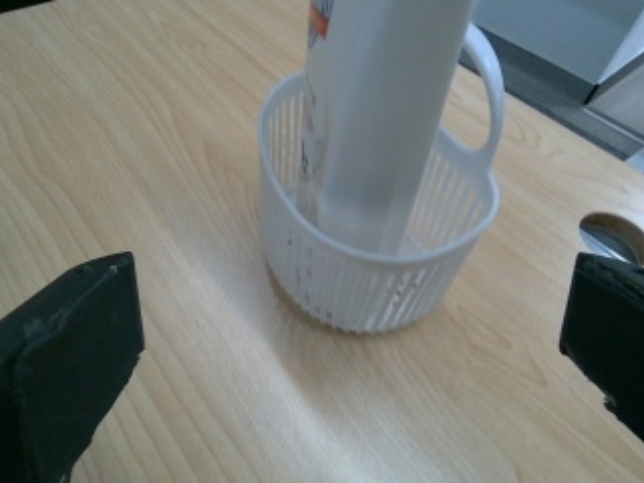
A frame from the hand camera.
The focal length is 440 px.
- farther-by the basket near (369, 272) vs the bottle near (383, 111): 47 millimetres
- farther object (the spot at pixel (522, 182) | the spot at pixel (415, 234)): the spot at pixel (522, 182)
- the spot at pixel (172, 79) distance from viewpoint: 391 millimetres
- distance the basket near (369, 272) to the bottle near (383, 111): 74 millimetres
- farther object (the spot at pixel (172, 43) | the spot at pixel (347, 81)): the spot at pixel (172, 43)
- straight-line distance the spot at pixel (172, 79) to the spot at pixel (415, 234): 270 millimetres
- the spot at pixel (49, 331) z-depth: 61 millimetres
